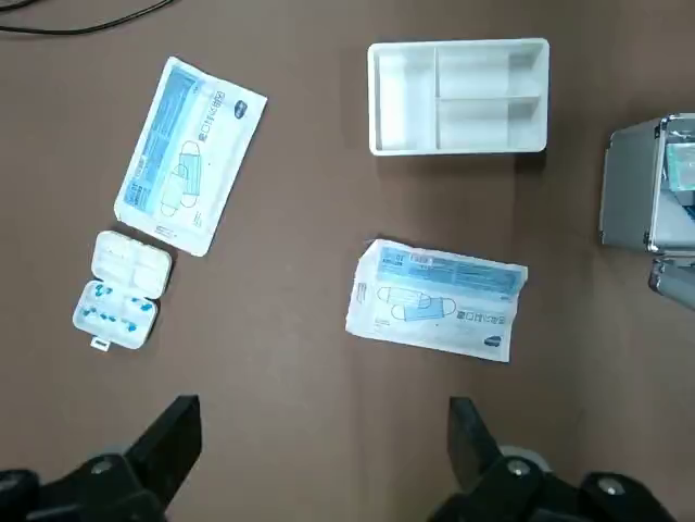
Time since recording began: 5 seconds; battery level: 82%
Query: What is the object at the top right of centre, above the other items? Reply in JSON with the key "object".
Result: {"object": "white divided tray"}
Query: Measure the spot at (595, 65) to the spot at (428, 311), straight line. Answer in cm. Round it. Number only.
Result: 41
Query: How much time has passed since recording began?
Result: 5 seconds have passed since recording began.
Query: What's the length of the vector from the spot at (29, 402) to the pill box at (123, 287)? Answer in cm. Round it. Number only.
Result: 25
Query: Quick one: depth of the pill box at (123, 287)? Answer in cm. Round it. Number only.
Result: 62
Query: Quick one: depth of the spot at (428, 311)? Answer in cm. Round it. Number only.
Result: 61
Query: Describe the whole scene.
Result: A brown surface is seen from above, with two blue and white face mask packets, a small open pill box holding blue and white pills, and an empty white divided tray. A silver case is partly visible at the right edge, and a black cable runs across the top left corner. Two black robot parts reach in from the bottom of the picture.
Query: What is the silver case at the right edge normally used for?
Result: A case like that is normally used for storing and carrying items.
